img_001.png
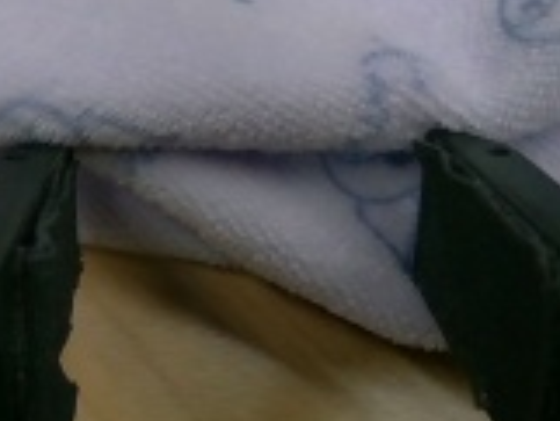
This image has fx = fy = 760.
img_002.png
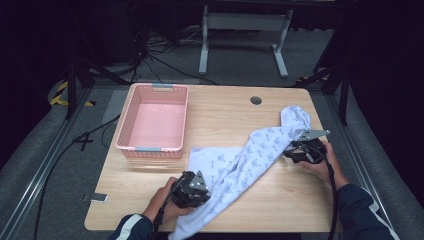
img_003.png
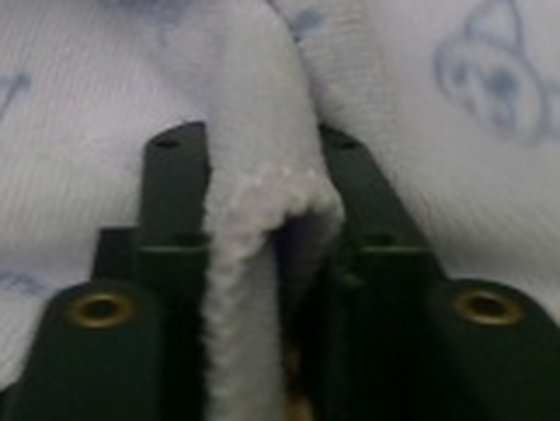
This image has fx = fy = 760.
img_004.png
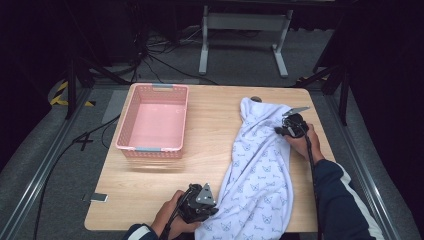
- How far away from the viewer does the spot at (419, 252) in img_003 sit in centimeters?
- 7.7cm
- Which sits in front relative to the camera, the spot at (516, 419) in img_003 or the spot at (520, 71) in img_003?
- the spot at (516, 419) in img_003
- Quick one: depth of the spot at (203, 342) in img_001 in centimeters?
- 12.2cm
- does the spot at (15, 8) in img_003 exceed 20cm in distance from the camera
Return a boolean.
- false
